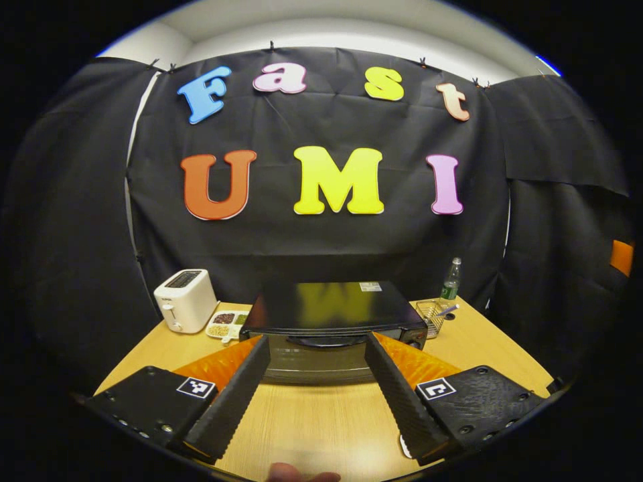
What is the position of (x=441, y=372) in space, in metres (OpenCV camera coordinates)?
(0.059, 0.073, 0.074)

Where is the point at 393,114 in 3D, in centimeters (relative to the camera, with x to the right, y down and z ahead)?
(28.6, -58.2, 68.2)

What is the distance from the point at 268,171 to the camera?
0.701 metres

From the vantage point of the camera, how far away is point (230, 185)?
27.20 inches

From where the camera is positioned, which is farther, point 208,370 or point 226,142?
point 226,142

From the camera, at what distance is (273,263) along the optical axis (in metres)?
0.742

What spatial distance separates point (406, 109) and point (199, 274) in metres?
1.038

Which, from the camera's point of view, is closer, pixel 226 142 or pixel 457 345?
pixel 457 345

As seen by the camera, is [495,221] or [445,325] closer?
[445,325]

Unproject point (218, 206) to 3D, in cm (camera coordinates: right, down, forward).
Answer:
(-36.8, -14.2, 69.5)

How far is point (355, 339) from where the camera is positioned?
0.920 feet

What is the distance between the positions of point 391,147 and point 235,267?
773mm

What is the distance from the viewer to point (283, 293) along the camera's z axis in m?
0.415

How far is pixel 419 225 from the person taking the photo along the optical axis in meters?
0.751

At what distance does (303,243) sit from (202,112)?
0.741 metres

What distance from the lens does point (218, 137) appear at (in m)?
0.648

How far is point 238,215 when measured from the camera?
0.710 metres

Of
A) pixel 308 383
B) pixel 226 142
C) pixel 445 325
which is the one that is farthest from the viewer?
pixel 226 142

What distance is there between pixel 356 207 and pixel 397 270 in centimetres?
31.2

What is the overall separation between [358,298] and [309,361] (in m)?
0.161

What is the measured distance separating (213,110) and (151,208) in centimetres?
49.5

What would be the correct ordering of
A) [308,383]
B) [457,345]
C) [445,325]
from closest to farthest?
[308,383] → [457,345] → [445,325]

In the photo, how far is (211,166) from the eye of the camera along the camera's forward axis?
66.7 cm
